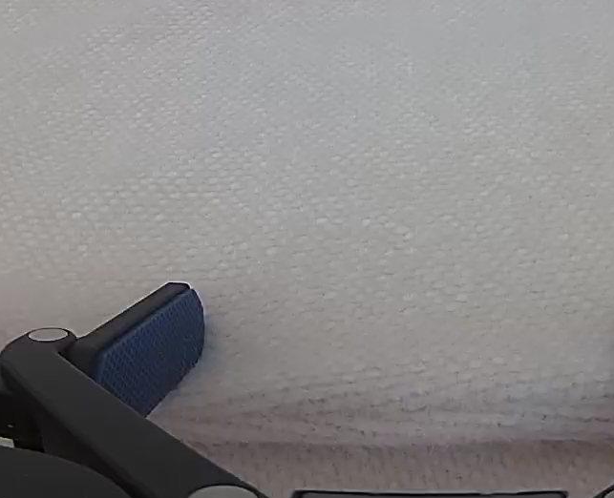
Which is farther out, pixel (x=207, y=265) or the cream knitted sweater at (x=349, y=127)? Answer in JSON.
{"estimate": "cream knitted sweater at (x=349, y=127)"}
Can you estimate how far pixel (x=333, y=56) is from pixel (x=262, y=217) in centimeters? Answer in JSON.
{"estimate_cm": 6.4}
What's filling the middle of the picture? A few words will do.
White textured, woven-looking fabric
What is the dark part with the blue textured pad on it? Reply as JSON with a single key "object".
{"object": "gripper finger"}
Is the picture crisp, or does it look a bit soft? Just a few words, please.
A bit soft and grainy
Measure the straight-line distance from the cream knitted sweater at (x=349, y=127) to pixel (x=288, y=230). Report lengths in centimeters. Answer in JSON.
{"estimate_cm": 3.8}
